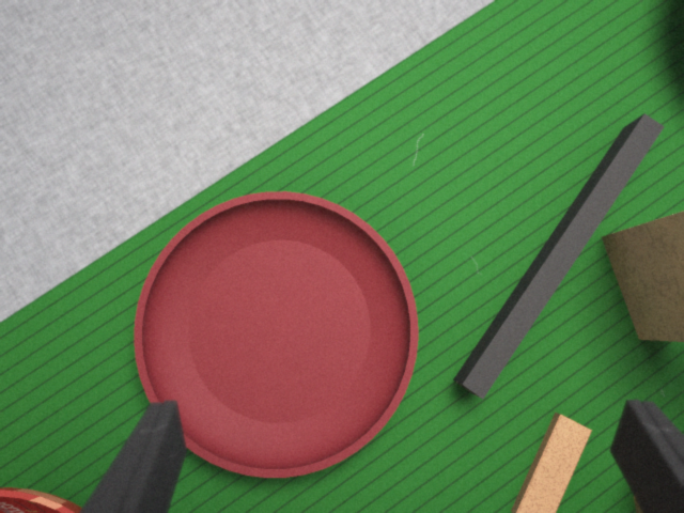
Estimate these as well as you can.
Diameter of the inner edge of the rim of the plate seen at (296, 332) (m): 0.138m
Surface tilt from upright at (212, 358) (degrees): 90 deg
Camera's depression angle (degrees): 83 deg
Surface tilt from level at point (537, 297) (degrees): 0 deg
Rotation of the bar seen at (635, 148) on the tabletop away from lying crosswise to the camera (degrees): 54 deg
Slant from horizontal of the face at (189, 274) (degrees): 23 deg
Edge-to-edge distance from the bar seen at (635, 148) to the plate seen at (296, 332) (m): 0.025m
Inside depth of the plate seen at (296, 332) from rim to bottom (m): 0.016m
